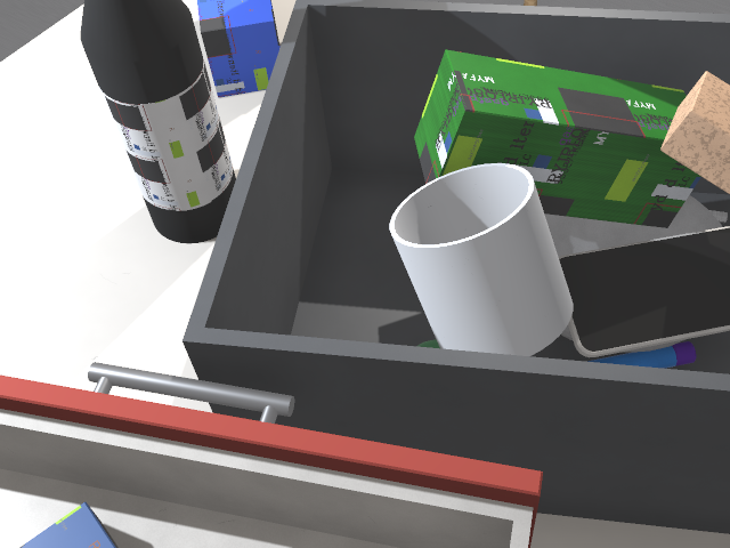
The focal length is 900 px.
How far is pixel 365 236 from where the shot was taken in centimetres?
72.7

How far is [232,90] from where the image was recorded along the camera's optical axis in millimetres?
844

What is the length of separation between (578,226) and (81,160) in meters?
0.440

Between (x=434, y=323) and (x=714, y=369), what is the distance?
8.62 inches

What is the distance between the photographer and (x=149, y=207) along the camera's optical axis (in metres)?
0.723

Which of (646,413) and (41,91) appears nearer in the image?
(646,413)

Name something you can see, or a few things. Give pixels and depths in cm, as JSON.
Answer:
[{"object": "phone", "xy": [668, 290], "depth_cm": 60.2}, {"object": "box", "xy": [558, 136], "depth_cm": 56.8}]

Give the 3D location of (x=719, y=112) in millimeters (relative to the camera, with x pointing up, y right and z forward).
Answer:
(100, 220, 549)

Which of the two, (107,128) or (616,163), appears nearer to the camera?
(616,163)

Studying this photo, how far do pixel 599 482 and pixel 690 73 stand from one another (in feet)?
0.998

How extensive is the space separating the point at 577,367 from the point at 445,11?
11.82 inches

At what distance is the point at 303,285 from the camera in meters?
0.701

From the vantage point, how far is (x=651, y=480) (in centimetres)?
51.7

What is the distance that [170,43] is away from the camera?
1.962ft

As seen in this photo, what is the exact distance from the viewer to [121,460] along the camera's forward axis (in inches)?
18.07

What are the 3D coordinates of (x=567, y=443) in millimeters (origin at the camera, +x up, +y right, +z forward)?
(-95, 113, 497)

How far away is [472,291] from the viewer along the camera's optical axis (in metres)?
0.518
